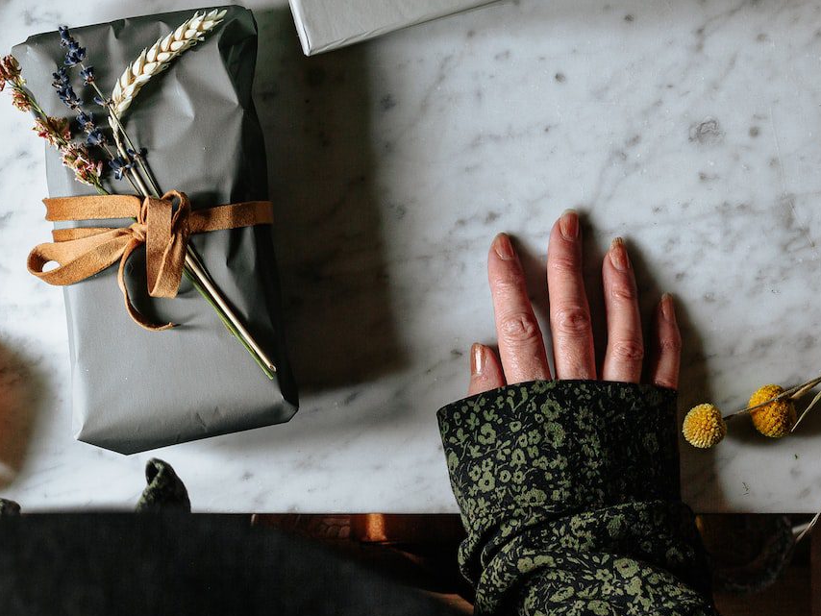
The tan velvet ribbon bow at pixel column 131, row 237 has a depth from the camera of 19.9 in.
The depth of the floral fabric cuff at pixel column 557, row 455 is 20.2 in.
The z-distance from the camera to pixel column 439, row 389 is 22.1 in.
